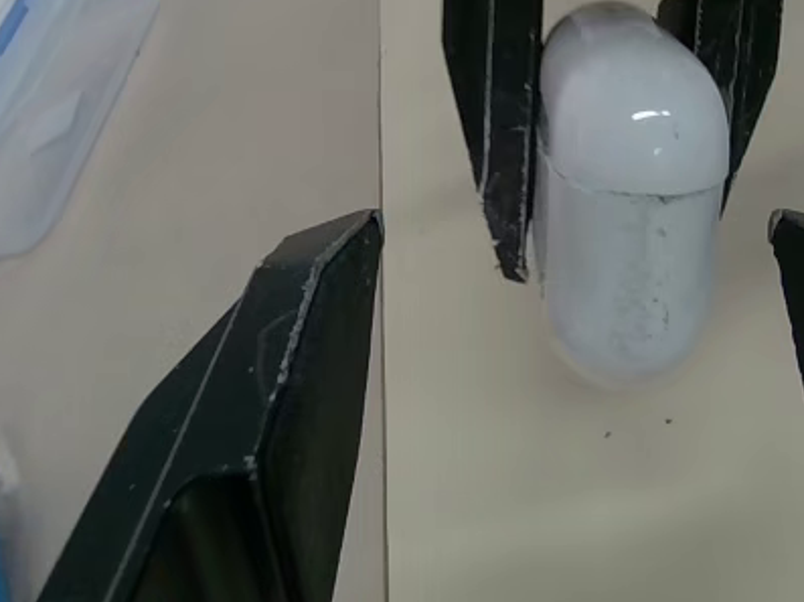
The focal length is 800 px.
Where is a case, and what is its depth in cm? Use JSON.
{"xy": [622, 209], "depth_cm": 9.9}
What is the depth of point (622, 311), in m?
0.103
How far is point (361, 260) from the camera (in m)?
0.090
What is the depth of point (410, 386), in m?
0.238
